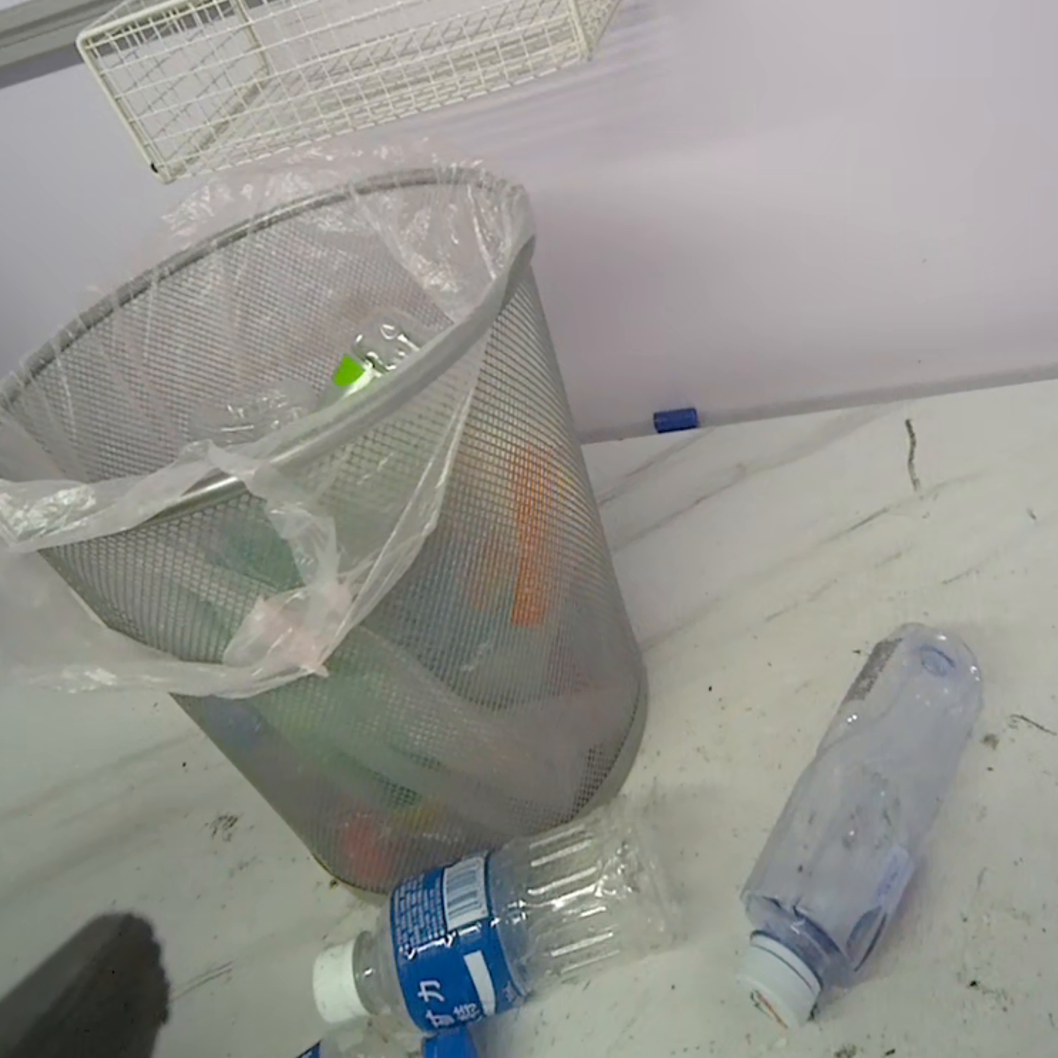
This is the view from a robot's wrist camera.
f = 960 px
Q: Which vertical line of a 3x3 composition grid lies farther from the pale bluish bottle near (833, 873): left or right?
A: left
Q: With sorted(objs, key=lambda o: o.x), would the pale bluish bottle near (833, 873) appear before or after a detection at the image's centre column?
A: after
